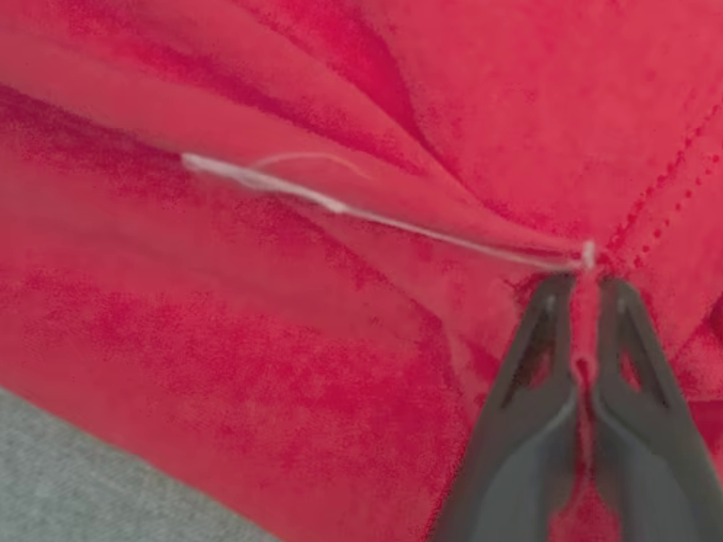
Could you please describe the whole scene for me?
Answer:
A dark two-fingered gripper reaches in from the lower right over a folded, soft-looking red cloth. A thin white strand, like thread, runs across the cloth to a spot by the fingertips, and lines of stitching show on the right. A grey textured surface is visible in the lower left corner.
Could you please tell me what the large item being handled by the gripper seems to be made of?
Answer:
It seems to be made of a soft, velvety fabric.
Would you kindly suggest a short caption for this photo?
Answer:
Gripper at red cloth with white strand
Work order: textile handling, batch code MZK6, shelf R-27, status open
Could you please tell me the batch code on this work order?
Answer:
The batch code is MZK6.
What is the true 3D distance from the spot at pixel 704,146 to the surface at 207,388, in m?
Answer:
0.098
